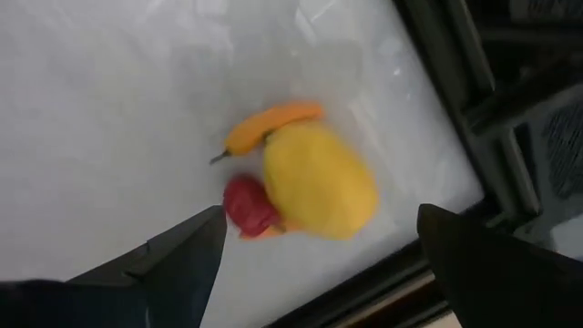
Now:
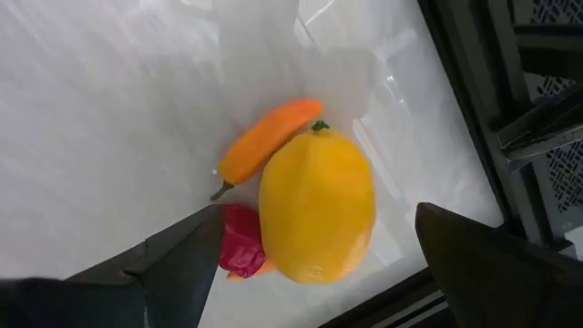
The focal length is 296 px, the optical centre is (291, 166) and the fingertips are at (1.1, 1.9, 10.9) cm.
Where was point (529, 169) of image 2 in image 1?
[497, 146]
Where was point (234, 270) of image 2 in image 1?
[245, 229]
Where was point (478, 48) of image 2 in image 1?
[446, 48]
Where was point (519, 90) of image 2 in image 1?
[484, 81]
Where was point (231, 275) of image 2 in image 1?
[243, 234]
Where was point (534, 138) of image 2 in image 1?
[493, 121]
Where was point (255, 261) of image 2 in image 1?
[263, 223]
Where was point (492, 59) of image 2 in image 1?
[458, 56]
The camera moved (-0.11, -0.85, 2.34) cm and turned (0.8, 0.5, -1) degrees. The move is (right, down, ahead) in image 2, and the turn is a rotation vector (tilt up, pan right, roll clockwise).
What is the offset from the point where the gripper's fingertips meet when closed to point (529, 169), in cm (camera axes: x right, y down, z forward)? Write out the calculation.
Match in image 1: (497, 146)
Lens distortion: small
Corrected for the turn = (497, 146) rotated by (-0.8, -0.5, 1) degrees = (493, 154)
Parallax in x = 493 - 529 = -36 px
Pixels from centre = 493 - 291 = 202 px
Depth = (focal length × move right - pixels from centre × move ahead) / parallax = (296 × (-0.11) - 202 × 2.34) / (-36) = (-32.56 - 472.68) / (-36) = -505.24 / (-36) = 14.0 cm
Right of the camera ≈ 11.4 cm
Down from the camera ≈ 0.2 cm
Offset = (right, down, depth) - fingertips = (11.4, 0.2, 14.0) - (1.1, 1.9, 10.9) = (10.3, -1.7, 3.1) cm
If I closed now, would that point be between the fingertips? no
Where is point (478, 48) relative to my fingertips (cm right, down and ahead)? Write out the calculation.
Match in image 1: (446, 48)
Lens distortion: small
Corrected for the turn = (446, 48) rotated by (-0.8, -0.5, 1) degrees = (444, 56)
Parallax in x = 444 - 478 = -34 px
Pixels from centre = 444 - 291 = 153 px
Depth = (focal length × move right - pixels from centre × move ahead) / parallax = (296 × (-0.11) - 153 × 2.34) / (-34) = (-32.56 - 358.02) / (-34) = -390.58 / (-34) = 11.5 cm
Right of the camera = (x - centre x) × depth / focal length = (478 - 291) × 11.5 / 296 = 7.3 cm
Down from the camera = (y - centre y) × depth / focal length = (48 - 166) × 11.5 / 296 = -4.6 cm
Offset = (right, down, depth) - fingertips = (7.3, -4.6, 11.5) - (1.1, 1.9, 10.9) = (6.2, -6.5, 0.6) cm
If I closed now, would that point be between the fingertips? no
